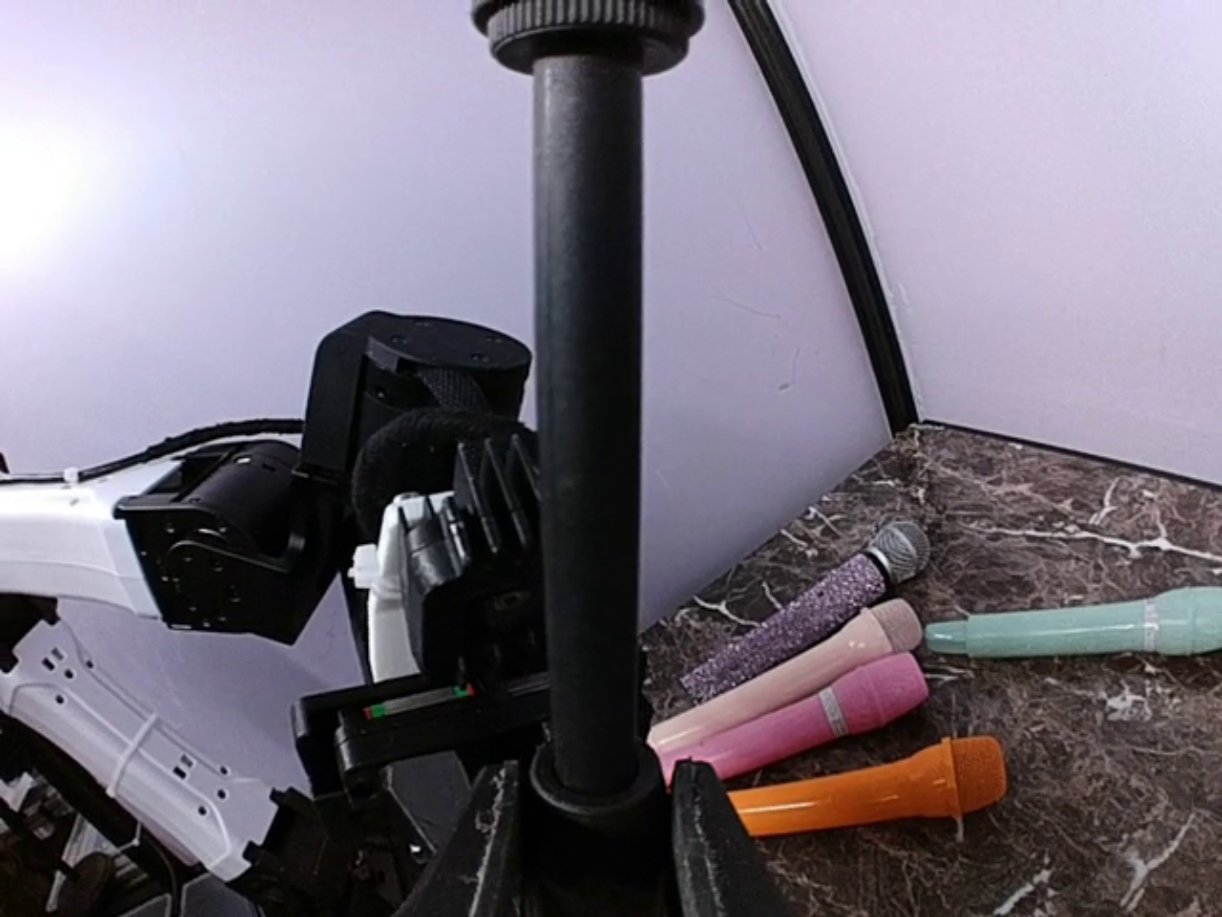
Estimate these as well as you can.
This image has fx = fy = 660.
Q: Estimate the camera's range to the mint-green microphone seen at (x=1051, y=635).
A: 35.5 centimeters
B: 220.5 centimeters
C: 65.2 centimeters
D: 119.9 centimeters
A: A
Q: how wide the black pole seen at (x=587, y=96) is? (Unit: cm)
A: 1.1 centimeters.
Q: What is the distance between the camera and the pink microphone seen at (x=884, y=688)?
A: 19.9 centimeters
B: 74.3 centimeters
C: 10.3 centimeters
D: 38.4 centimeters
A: D
